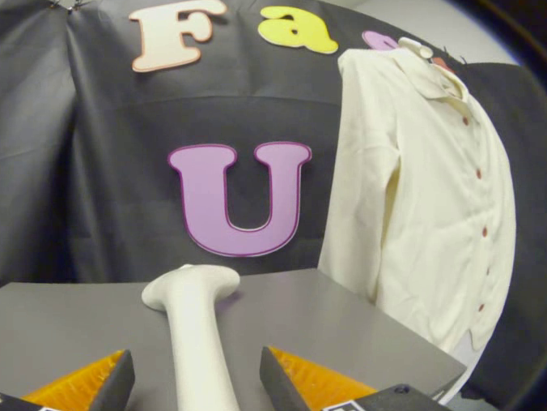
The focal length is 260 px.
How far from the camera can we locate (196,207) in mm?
595

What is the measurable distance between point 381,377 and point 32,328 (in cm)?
31.9

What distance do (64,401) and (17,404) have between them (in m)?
0.02

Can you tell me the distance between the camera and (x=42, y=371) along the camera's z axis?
0.10 meters

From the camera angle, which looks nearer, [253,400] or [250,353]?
[253,400]

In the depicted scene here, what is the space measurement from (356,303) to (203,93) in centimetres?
57.4

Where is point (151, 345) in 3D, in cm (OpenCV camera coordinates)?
(-9.5, 13.2, 17.3)

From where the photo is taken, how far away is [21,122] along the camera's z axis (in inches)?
12.40

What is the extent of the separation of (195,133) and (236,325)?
49.6cm

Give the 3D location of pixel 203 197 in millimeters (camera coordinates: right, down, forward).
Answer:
(-158, -23, 592)

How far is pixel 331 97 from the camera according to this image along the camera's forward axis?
2.067 feet

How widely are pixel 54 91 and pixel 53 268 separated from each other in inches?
18.05

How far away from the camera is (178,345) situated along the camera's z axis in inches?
5.35

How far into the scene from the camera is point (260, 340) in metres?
0.20

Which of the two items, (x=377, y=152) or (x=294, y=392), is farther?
(x=377, y=152)

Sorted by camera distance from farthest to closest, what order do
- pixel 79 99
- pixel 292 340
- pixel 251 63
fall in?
pixel 251 63
pixel 79 99
pixel 292 340

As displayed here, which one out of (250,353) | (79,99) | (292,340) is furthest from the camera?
(79,99)

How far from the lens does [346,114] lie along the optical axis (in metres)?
0.32

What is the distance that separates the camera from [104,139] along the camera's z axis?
514mm

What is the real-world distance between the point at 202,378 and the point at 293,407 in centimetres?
5.5

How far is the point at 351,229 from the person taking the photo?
0.32m

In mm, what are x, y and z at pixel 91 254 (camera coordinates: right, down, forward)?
(-383, 112, 456)

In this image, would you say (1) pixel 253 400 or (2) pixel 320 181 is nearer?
(1) pixel 253 400
